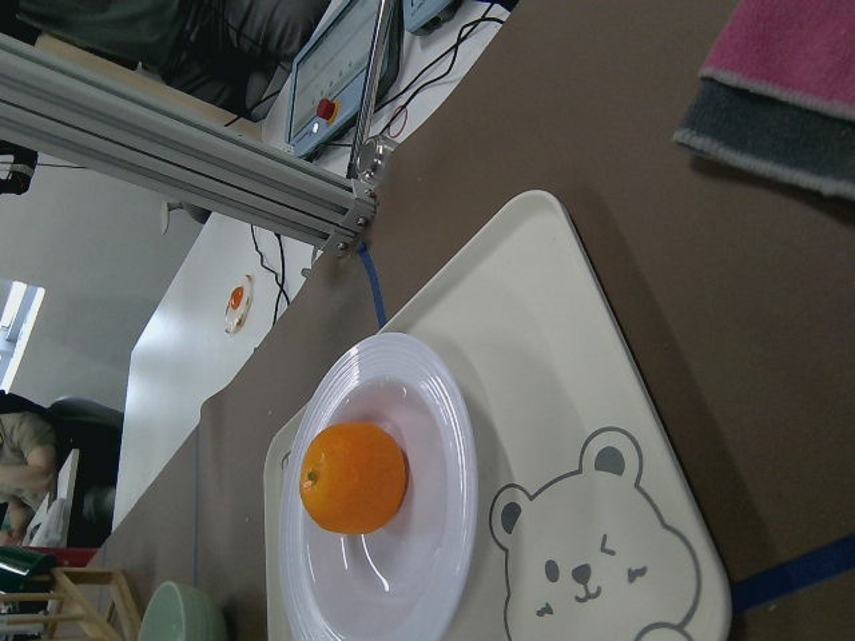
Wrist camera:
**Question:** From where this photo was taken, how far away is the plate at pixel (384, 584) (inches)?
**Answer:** Somewhere near 16.2 in.

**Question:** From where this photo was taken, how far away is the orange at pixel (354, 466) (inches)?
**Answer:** Somewhere near 15.3 in.

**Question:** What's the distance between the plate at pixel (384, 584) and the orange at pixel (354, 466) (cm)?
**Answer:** They're about 8.9 cm apart.

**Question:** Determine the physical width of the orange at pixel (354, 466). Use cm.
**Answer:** Close to 6.8 cm.

